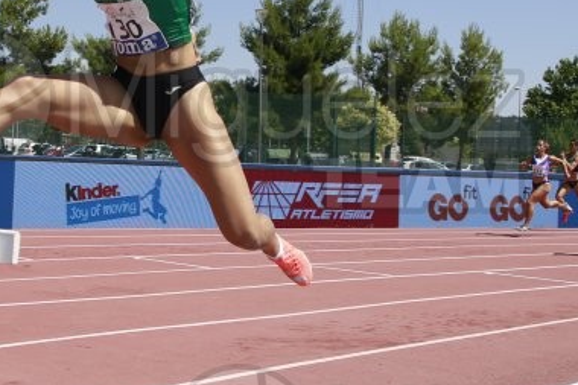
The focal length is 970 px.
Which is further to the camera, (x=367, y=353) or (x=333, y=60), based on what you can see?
(x=333, y=60)

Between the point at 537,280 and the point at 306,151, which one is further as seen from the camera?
the point at 306,151

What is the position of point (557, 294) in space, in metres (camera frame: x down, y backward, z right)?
(1.16, -11.55, 3.08)

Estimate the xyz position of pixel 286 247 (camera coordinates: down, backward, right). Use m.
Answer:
(0.29, -5.27, -0.02)

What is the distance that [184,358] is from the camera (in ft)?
22.7

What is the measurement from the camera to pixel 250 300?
1002cm

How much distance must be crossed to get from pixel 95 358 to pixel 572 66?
221 feet

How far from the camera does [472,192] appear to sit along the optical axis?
24641mm

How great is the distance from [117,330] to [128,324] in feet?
1.03

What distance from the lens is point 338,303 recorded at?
10057 millimetres

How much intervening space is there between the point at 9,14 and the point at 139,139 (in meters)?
25.4

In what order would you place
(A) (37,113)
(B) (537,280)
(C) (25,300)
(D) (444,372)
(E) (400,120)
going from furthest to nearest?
(E) (400,120)
(B) (537,280)
(C) (25,300)
(D) (444,372)
(A) (37,113)

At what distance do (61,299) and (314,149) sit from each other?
15605mm

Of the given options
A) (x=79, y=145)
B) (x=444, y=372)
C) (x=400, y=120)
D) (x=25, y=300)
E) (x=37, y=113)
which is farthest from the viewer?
(x=400, y=120)

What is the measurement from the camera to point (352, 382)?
6.36m

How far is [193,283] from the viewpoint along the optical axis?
11.1 metres

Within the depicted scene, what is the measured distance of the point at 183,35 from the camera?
4.24m

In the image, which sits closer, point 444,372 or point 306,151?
point 444,372

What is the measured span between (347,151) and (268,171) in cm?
539

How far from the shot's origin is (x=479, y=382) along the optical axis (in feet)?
21.8

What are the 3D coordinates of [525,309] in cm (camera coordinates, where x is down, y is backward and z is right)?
(118, -1019, 239)

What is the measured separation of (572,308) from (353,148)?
1581 centimetres

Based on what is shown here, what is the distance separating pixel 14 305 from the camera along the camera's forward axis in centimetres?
887
